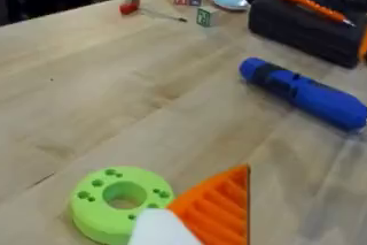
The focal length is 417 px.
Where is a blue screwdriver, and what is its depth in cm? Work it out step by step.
Pixel: (306, 92)
Endpoints: (302, 110), (315, 80)
Apparent size = √((315 - 302)² + (110 - 80)²) = 33 px
True size ≈ 4.5 cm
Distance = focal length × true size / apparent size = 417 × 4.5 / 33 = 56.9 cm
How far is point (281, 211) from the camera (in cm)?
42.5
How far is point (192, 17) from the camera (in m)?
0.838
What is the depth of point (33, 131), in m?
0.450
